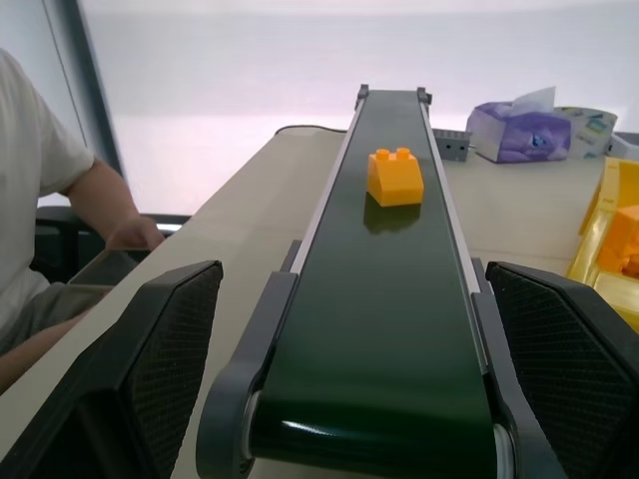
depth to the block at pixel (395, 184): 10.4 in
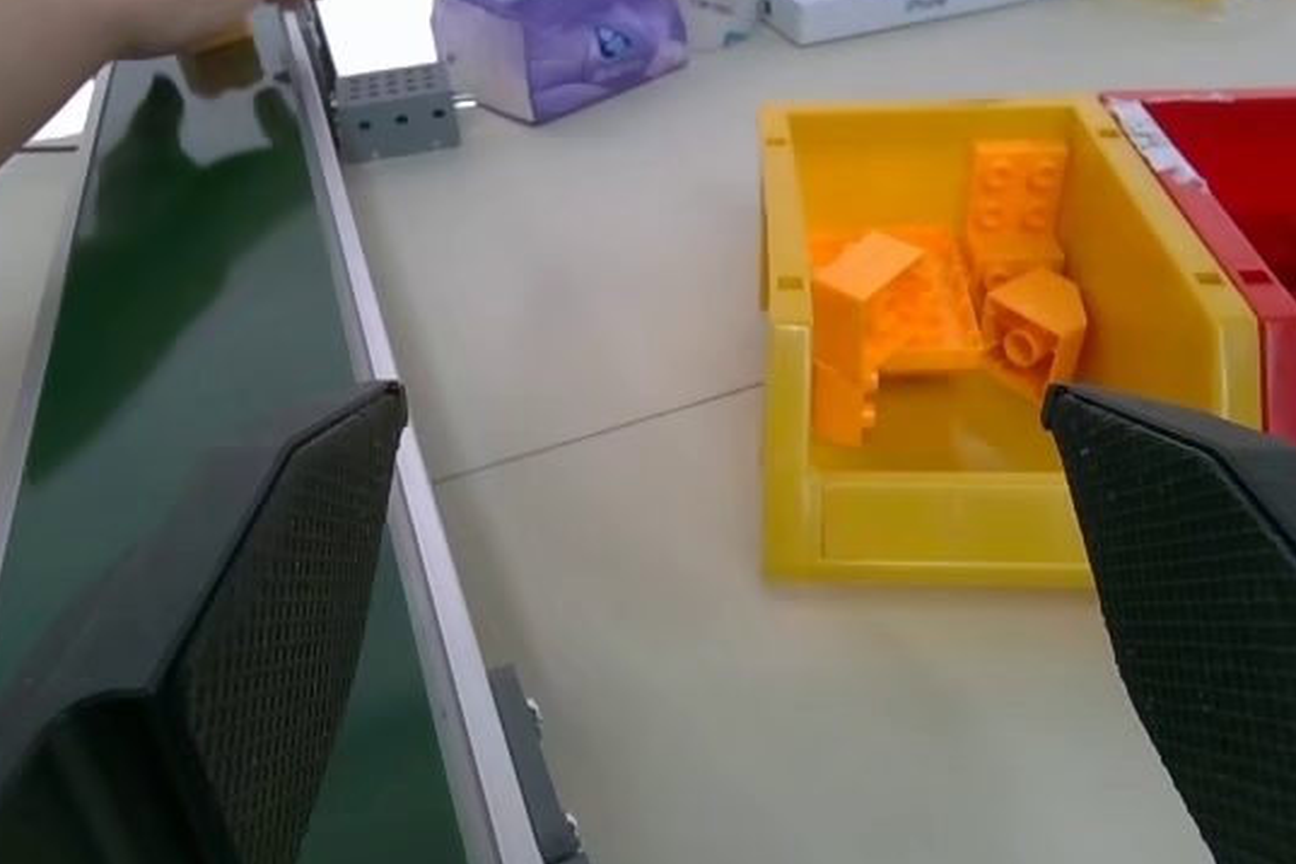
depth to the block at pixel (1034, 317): 11.6 in
